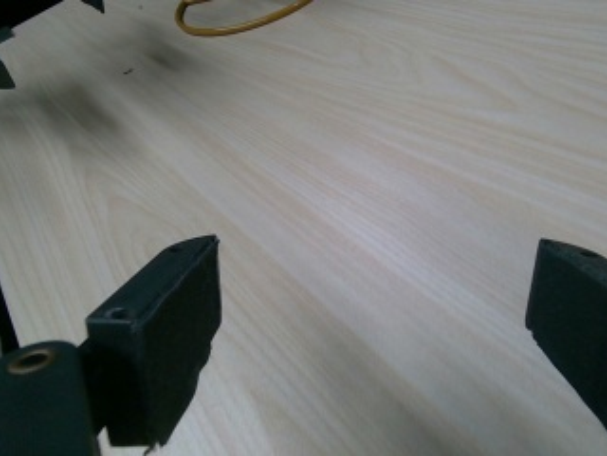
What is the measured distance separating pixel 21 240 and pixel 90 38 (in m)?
0.277

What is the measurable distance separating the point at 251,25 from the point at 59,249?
0.220 meters

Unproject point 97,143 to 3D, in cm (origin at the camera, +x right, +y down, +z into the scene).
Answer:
(-14.0, -5.8, 29.3)

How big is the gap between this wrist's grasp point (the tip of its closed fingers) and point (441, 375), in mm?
52

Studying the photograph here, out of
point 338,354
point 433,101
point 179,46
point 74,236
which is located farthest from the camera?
point 179,46

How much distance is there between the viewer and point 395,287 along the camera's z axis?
0.154 m

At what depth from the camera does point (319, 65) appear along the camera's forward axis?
26.8 centimetres

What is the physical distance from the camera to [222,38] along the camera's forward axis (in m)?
0.339

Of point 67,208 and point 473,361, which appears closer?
point 473,361

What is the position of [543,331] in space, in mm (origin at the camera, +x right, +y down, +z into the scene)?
(53, 23, 87)

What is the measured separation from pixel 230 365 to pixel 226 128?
151 mm

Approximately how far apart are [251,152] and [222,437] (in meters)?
0.145

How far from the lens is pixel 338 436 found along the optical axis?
0.422ft

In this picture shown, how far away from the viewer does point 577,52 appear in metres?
0.202

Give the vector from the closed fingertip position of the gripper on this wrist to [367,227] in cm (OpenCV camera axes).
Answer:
(1.0, -0.7, 6.4)

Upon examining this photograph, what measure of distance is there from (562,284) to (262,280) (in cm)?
11.8

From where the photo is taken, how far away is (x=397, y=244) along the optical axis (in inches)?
6.50

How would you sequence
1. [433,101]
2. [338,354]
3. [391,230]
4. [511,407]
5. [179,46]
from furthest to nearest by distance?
1. [179,46]
2. [433,101]
3. [391,230]
4. [338,354]
5. [511,407]

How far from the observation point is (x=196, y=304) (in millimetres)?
83

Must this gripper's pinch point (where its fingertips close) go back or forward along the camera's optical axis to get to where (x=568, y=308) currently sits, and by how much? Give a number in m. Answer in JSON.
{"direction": "back", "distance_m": 0.032}

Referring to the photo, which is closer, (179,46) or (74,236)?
(74,236)

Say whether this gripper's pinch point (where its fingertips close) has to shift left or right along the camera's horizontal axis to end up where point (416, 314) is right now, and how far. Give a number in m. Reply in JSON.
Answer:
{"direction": "right", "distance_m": 0.023}

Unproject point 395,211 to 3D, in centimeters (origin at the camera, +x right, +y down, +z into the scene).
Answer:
(4.0, -0.7, 17.5)

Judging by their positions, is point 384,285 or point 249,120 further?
point 249,120

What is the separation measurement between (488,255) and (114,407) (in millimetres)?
130

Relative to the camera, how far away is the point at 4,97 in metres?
0.400

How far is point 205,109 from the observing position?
278 mm
